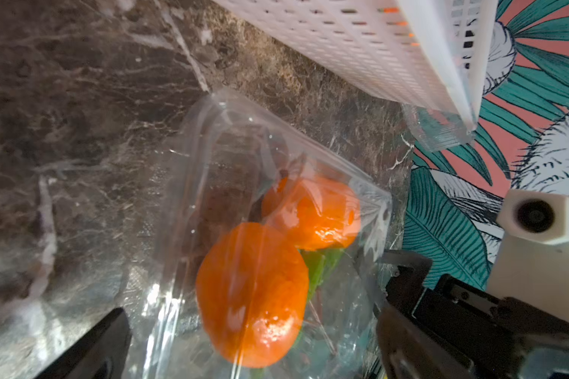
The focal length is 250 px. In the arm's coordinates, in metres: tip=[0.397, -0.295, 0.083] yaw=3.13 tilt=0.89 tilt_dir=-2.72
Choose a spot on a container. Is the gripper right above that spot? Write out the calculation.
Container: at (193, 176)
Where the gripper would land: (164, 266)
Error right in the image ≈ 0.019 m
Error up in the image ≈ 0.044 m
Image right, in the arm's axes = (cos(yaw), sin(yaw)) = (cos(3.13), sin(3.13)) = (-1.000, 0.012)
Image up, in the arm's axes = (-sin(yaw), cos(yaw)) = (-0.012, -1.000)
Move = error right × image right + error up × image up = 0.019 × (-1.000, 0.012) + 0.044 × (-0.012, -1.000) = (-0.020, -0.044) m
New position = tip + move = (0.397, -0.295) + (-0.020, -0.044) = (0.377, -0.339) m
Length of the move = √((-0.020)² + (-0.044)²) = 0.048 m
Lined up (within 0.02 m)? 0.048 ≥ 0.02, so no
